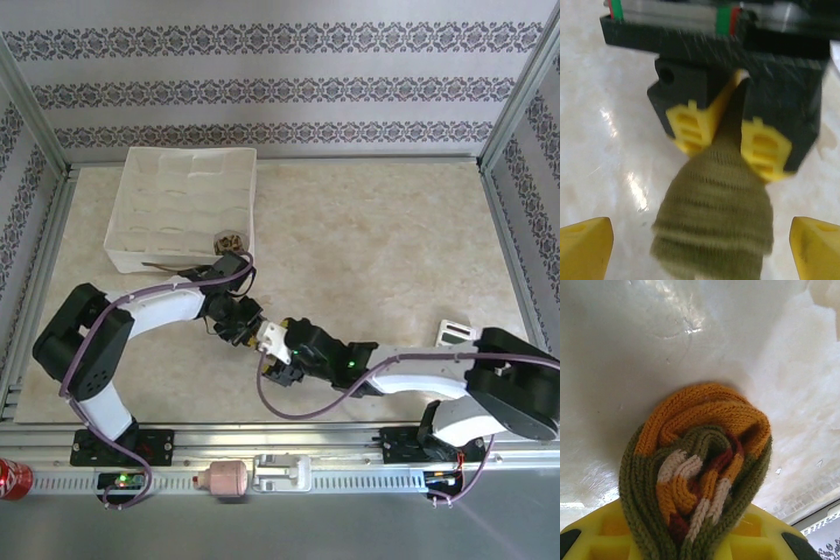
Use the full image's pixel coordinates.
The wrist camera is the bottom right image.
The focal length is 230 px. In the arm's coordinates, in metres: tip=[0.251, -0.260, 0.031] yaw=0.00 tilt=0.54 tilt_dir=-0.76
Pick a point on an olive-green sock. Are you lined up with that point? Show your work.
Olive-green sock: pixel (700, 456)
Spot straight below the gripper: (663, 467)
Error right in the image ≈ 0.006 m
Error up in the image ≈ 0.033 m
Image right, in the arm's axes = (cos(yaw), sin(yaw)) = (cos(0.00), sin(0.00)) = (1.000, 0.000)
Image up, in the arm's axes = (-sin(yaw), cos(yaw)) = (0.000, 1.000)
Move = error right * image right + error up * image up = 0.006 * (1.000, 0.000) + 0.033 * (0.000, 1.000) = (0.006, 0.033) m
New position = tip + move = (0.251, -0.260) + (0.006, 0.033) = (0.257, -0.227) m
Length of the move = sqrt(0.006^2 + 0.033^2) = 0.034 m
Lined up (within 0.02 m)? 0.034 >= 0.02, so no
